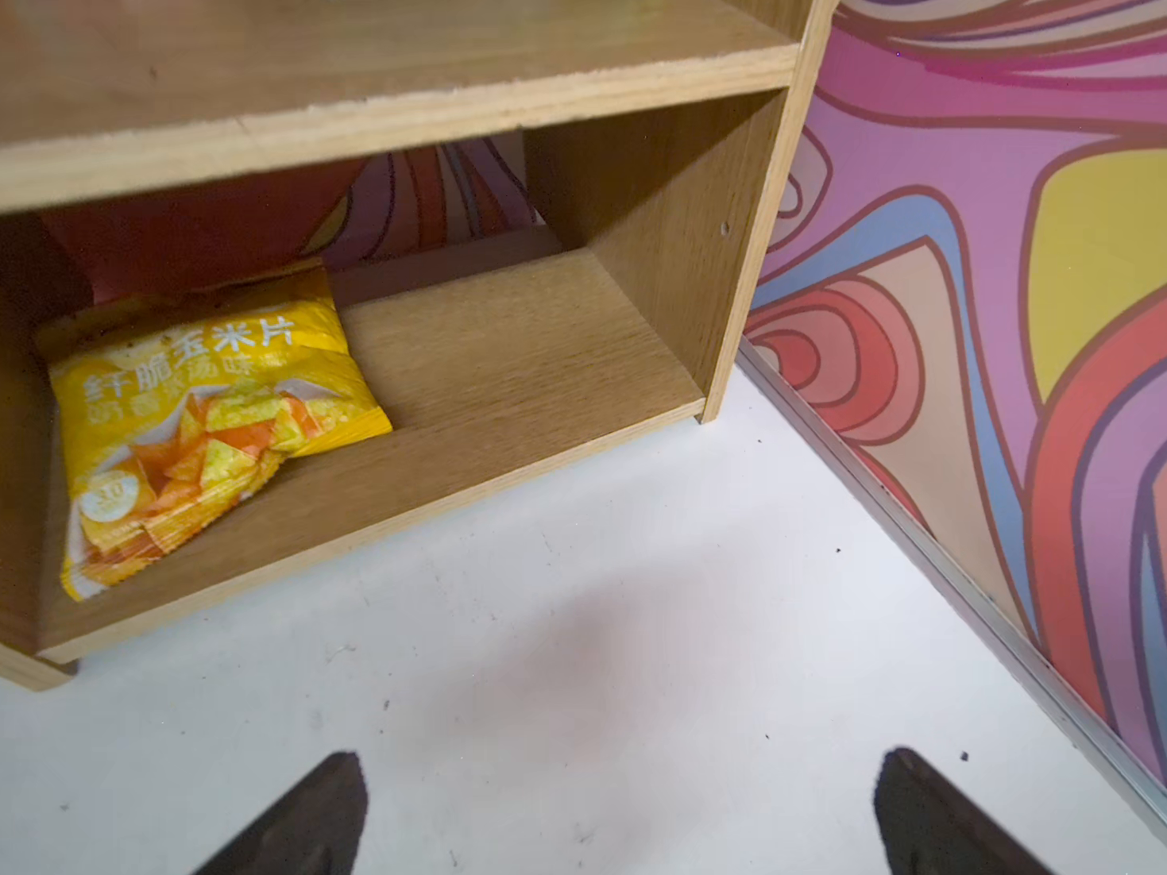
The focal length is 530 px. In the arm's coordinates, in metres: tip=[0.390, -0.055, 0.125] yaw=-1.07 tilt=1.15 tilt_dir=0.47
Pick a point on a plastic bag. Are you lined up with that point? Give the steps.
Plastic bag: at (202, 385)
Going straight down, the gripper lands at: (593, 857)
Offset right in the image ≈ -0.179 m
Offset up in the image ≈ 0.161 m
Image right, in the arm's axes = (cos(yaw), sin(yaw)) = (cos(-1.07), sin(-1.07)) = (0.480, -0.877)
Image up, in the arm's axes = (-sin(yaw), cos(yaw)) = (0.877, 0.480)
Move = offset right × image right + offset up × image up = -0.179 × (0.480, -0.877) + 0.161 × (0.877, 0.480) = (0.055, 0.234) m
Goal = tip + move = (0.390, -0.055) + (0.055, 0.234) = (0.445, 0.179) m
Length of the move = √(0.055² + 0.234²) = 0.240 m
Lined up (within 0.02 m)? 0.240 ≥ 0.02, so no
